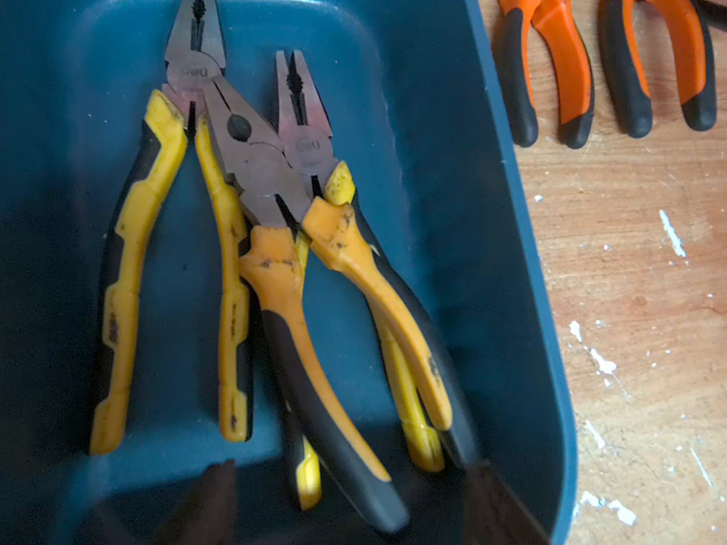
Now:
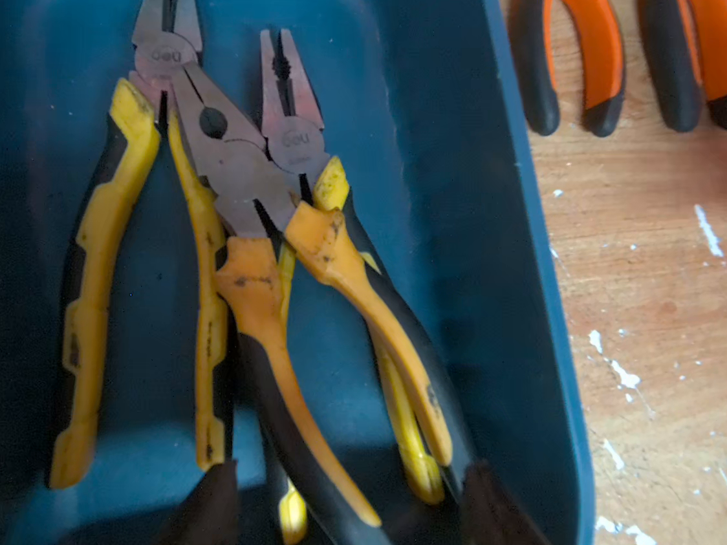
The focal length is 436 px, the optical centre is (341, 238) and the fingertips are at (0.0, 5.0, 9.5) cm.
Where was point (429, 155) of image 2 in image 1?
[424, 161]
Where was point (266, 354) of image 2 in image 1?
[288, 328]
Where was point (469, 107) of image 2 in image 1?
[460, 117]
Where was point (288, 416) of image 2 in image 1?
[309, 382]
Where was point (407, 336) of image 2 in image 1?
[411, 314]
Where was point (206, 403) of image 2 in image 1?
[230, 377]
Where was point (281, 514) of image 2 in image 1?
[298, 479]
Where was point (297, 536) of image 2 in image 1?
[312, 500]
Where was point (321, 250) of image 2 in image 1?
[334, 238]
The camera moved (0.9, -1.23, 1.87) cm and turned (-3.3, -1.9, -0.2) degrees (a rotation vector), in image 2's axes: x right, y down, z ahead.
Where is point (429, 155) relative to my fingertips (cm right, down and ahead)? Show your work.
Same point in image 1: (424, 161)
Lens distortion: small
Without the rotation = (424, 161) rotated by (3.3, 1.9, 0.2) degrees = (440, 134)
Shift in y = 134 - 155 = -21 px
Pixels from centre = 134 - 238 = -104 px
Depth = (focal length · move down - pixels from centre · move ahead) / shift = (436 · (-1.23) - (-104) · 1.87) / (-21) = (-536.28 - (-194.48)) / (-21) = -341.8 / (-21) = 16.3 cm
Right of the camera ≈ 3.3 cm
Down from the camera ≈ -2.9 cm
Offset = (right, down, depth) - fingertips = (3.3, -2.9, 16.3) - (0.0, 5.0, 9.5) = (3.3, -7.9, 6.8) cm
Between the fingers? no
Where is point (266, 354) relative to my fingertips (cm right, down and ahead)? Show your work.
Same point in image 1: (288, 328)
Lens distortion: small
Without the rotation = (288, 328) rotated by (3.3, 1.9, 0.2) degrees = (303, 302)
Shift in y = 302 - 354 = -52 px
Pixels from centre = 302 - 238 = 64 px
Depth = (focal length · move down - pixels from centre · move ahead) / shift = (436 · (-1.23) - 64 · 1.87) / (-52) = (-536.28 - 119.68) / (-52) = -655.96 / (-52) = 12.6 cm
Right of the camera ≈ -2.2 cm
Down from the camera ≈ 3.2 cm
Offset = (right, down, depth) - fingertips = (-2.2, 3.2, 12.6) - (0.0, 5.0, 9.5) = (-2.2, -1.8, 3.1) cm
Between the fingers? no
